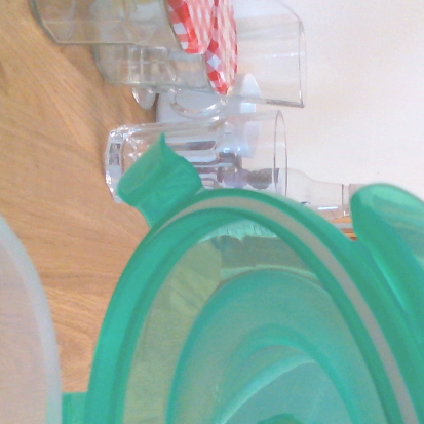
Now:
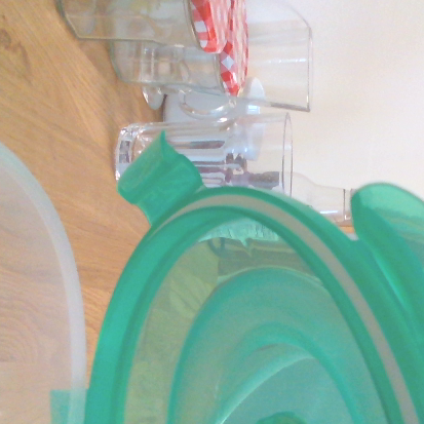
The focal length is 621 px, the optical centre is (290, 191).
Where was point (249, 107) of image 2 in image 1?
[243, 104]
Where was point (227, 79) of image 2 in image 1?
[214, 79]
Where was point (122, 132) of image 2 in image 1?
[112, 135]
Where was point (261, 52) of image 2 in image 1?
[252, 48]
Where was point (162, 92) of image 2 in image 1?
[154, 92]
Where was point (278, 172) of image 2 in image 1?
[272, 170]
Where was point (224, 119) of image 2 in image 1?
[216, 118]
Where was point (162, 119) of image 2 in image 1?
[155, 119]
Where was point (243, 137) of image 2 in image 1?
[237, 135]
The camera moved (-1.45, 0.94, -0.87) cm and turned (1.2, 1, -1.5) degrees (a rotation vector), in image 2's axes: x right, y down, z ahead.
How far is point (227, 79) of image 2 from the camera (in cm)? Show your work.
In image 1: (214, 79)
Lens distortion: small
With the camera's turn undone = (214, 79) rotated by (-1.2, -1, 1.5) degrees = (206, 90)
Disparity in x = 206 - 227 = -21 px
Pixels from centre = 206 - 290 = -84 px
Depth = (focal length * move right - pixels from centre * move ahead) / disparity = (621 * (-1.45) - (-84) * (-0.87)) / (-21) = (-900.45 - 73.08) / (-21) = -973.53 / (-21) = 46.4 cm
